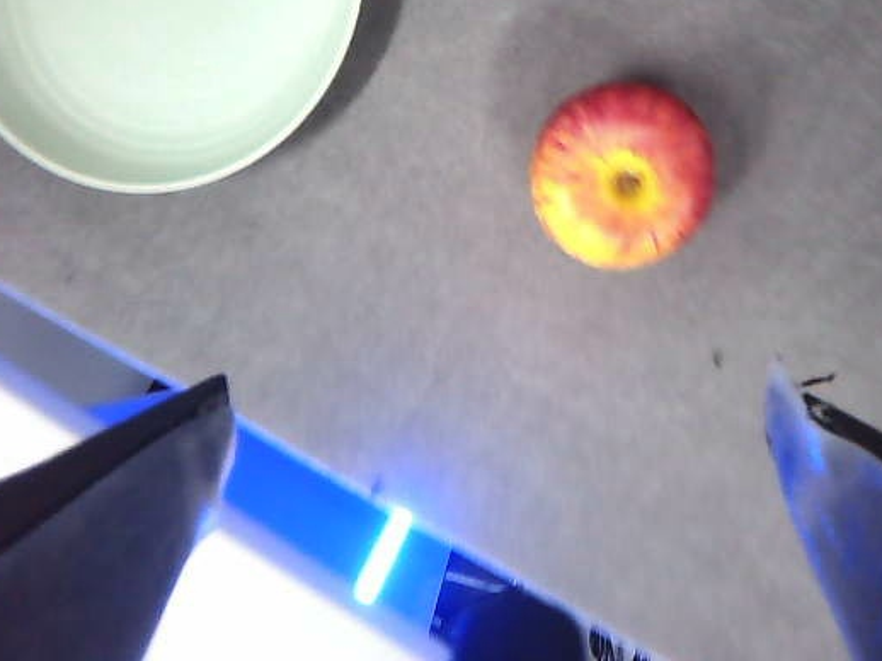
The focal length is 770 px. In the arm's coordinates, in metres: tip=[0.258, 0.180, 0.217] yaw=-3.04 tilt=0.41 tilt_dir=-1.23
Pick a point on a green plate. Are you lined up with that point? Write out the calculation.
Green plate: at (162, 5)
Where the gripper would land: (550, 320)
Offset right in the image ≈ -0.176 m
Offset up in the image ≈ 0.140 m
Image right, in the arm's axes = (cos(yaw), sin(yaw)) = (cos(-3.04), sin(-3.04)) = (-0.995, -0.101)
Image up, in the arm's axes = (-sin(yaw), cos(yaw)) = (0.101, -0.995)
Move = offset right × image right + offset up × image up = -0.176 × (-0.995, -0.101) + 0.140 × (0.101, -0.995) = (0.189, -0.122) m
Goal = tip + move = (0.258, 0.180) + (0.189, -0.122) = (0.447, 0.058) m
Length of the move = √(0.189² + (-0.122)²) = 0.225 m
Lined up (within 0.02 m)? 0.225 ≥ 0.02, so no
